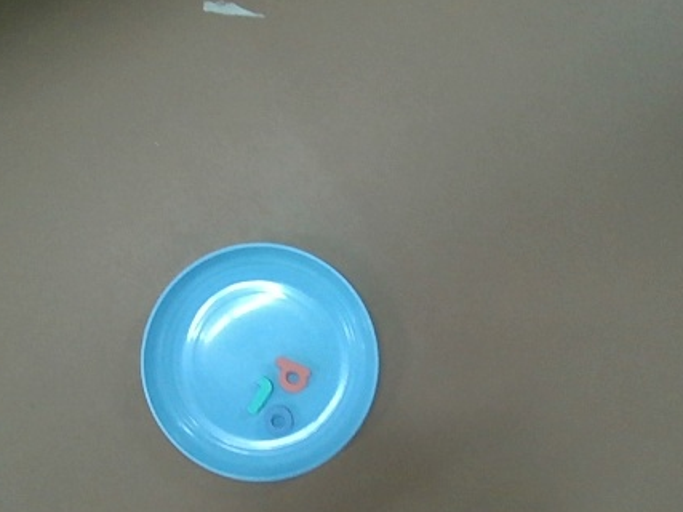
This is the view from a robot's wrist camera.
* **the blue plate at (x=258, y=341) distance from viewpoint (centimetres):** 53.5
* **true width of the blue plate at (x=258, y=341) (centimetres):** 19.8
